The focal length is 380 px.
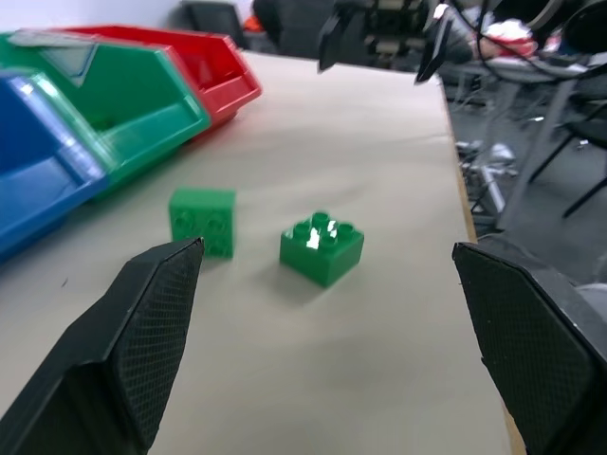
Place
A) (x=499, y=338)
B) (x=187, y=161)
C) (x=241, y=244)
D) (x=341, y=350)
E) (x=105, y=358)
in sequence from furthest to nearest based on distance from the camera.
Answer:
(x=187, y=161) → (x=241, y=244) → (x=341, y=350) → (x=499, y=338) → (x=105, y=358)

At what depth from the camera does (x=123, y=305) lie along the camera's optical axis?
6.4 centimetres

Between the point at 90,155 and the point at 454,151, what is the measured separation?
32.1 centimetres

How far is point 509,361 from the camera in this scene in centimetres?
7.4

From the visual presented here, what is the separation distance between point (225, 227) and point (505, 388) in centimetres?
14.6

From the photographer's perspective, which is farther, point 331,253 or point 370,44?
point 370,44

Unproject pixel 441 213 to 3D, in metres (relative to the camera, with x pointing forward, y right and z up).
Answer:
(0.263, 0.098, 0.011)

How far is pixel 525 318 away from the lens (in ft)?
0.226

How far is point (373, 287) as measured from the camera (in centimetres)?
19.3

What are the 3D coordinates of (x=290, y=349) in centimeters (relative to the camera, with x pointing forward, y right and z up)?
(15.4, -0.5, -5.0)

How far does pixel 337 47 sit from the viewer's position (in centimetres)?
32.8

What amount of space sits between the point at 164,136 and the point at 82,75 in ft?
0.384

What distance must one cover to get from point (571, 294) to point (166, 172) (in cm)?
27.0

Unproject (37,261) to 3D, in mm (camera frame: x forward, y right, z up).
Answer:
(187, -134, -16)

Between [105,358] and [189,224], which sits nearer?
[105,358]

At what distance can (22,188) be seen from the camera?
0.164 metres

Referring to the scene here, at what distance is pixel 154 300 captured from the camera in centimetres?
6.8

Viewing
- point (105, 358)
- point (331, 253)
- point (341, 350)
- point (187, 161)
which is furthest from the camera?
point (187, 161)

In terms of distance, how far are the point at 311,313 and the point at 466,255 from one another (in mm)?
94

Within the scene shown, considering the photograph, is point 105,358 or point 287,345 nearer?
point 105,358

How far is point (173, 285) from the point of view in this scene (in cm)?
7.8

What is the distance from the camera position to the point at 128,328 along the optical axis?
60 mm

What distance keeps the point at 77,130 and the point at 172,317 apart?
0.166 metres
